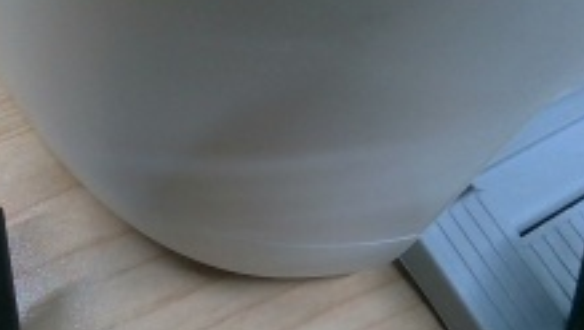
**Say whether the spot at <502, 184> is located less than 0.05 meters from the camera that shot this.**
No.

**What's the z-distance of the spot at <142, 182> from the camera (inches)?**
Estimated at 3 inches.

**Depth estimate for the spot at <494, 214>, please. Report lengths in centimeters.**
About 11 centimeters.

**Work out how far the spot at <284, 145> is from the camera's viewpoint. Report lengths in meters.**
Maybe 0.07 meters.

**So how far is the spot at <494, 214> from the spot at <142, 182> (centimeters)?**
Roughly 6 centimeters in a straight line.

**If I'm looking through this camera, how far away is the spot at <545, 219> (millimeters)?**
Somewhere near 112 millimeters.

